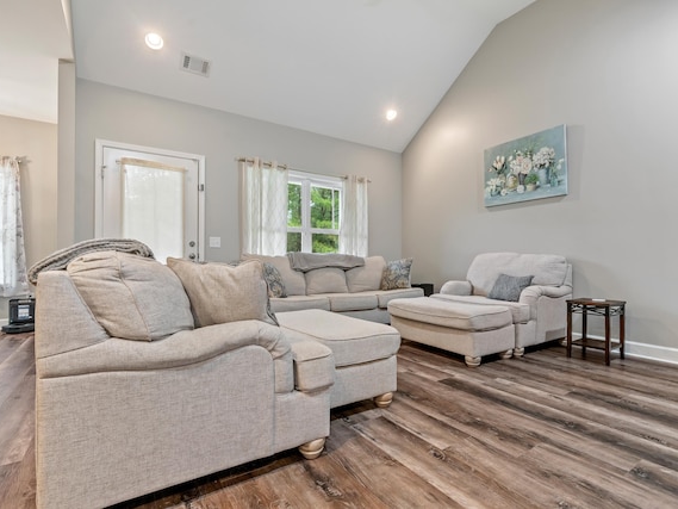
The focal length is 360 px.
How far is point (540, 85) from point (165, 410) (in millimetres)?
4496

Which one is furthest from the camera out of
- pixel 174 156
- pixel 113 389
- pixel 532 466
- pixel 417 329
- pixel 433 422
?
pixel 174 156

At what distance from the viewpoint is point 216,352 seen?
4.26 ft

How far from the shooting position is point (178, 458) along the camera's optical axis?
4.16ft

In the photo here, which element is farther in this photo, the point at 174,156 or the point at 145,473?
the point at 174,156

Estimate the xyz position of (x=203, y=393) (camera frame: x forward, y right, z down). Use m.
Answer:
(1.30, -0.48, 0.50)

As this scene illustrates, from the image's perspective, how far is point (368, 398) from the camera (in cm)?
207

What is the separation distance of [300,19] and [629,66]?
314 centimetres

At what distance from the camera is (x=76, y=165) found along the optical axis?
3617 millimetres

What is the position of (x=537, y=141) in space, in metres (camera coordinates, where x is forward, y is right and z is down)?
(3.79, 2.17, -1.23)

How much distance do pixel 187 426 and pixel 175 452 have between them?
92 mm

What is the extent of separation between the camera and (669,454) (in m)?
1.51

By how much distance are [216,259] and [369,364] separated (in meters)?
2.88

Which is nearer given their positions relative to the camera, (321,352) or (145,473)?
(145,473)

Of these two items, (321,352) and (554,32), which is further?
(554,32)

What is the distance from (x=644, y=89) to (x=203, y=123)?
4.45 meters

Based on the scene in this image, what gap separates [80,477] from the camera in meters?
1.13

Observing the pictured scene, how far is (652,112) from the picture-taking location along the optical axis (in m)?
2.98

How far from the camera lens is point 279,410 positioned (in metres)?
1.46

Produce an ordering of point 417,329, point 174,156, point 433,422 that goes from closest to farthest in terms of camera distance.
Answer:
point 433,422
point 417,329
point 174,156

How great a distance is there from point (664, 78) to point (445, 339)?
2899 mm

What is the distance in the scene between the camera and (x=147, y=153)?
394cm

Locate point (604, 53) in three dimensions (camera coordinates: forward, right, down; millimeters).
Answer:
(3280, 2529, -1914)
